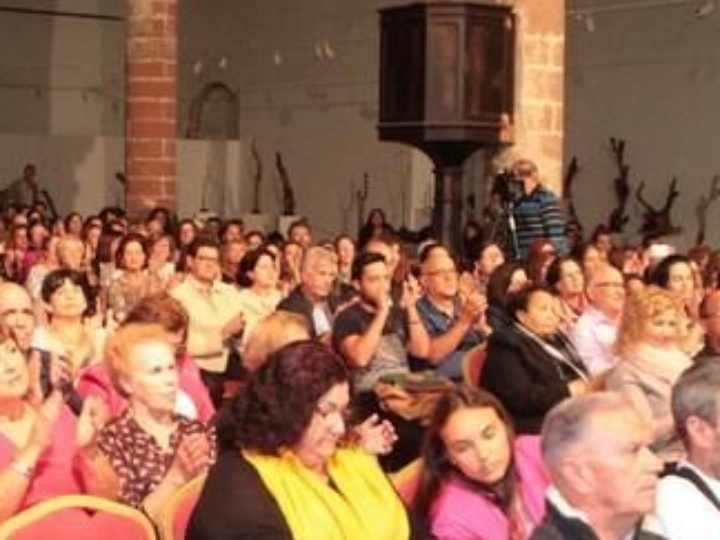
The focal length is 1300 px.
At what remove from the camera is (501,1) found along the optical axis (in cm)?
901

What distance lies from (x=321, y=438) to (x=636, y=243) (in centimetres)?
1148

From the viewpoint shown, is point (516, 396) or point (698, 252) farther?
point (698, 252)

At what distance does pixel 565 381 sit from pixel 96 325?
2.04 meters

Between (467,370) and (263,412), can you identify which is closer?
(263,412)

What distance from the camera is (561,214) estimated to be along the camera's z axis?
861 centimetres

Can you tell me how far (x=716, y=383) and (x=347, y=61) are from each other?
15059 mm

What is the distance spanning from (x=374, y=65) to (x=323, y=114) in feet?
4.47

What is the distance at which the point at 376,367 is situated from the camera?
19.2ft

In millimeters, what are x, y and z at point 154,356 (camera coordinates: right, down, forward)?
(-606, 256, 3815)

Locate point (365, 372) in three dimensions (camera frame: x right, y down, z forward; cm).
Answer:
(2, 45, 582)

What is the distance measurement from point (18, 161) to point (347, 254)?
1182cm

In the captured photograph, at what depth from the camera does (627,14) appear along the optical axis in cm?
1452

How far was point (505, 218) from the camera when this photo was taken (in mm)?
8682

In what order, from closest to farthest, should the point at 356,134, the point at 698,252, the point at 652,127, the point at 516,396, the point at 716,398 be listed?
the point at 716,398
the point at 516,396
the point at 698,252
the point at 652,127
the point at 356,134

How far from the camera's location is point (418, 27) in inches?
347

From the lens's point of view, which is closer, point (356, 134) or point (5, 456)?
point (5, 456)

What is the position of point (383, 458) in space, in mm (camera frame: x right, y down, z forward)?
(94, 786, 5465)

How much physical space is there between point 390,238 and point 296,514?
5.65 metres

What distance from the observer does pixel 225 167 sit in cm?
1973

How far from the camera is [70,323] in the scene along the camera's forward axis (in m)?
5.44

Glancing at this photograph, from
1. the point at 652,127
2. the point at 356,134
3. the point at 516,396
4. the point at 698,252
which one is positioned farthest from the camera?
the point at 356,134

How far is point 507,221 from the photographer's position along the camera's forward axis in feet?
28.4
